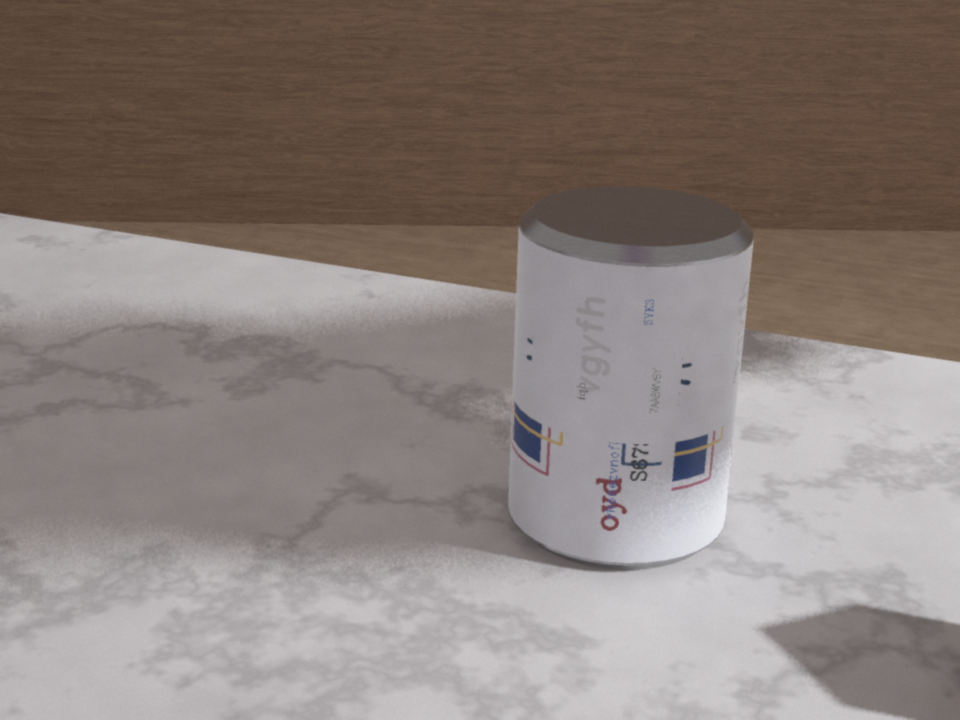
**Question:** Actual length of the can, please.
**Answer:** ~12.6 centimetres

**Question:** From this photo, how wide is the can?
**Answer:** ~7.2 centimetres

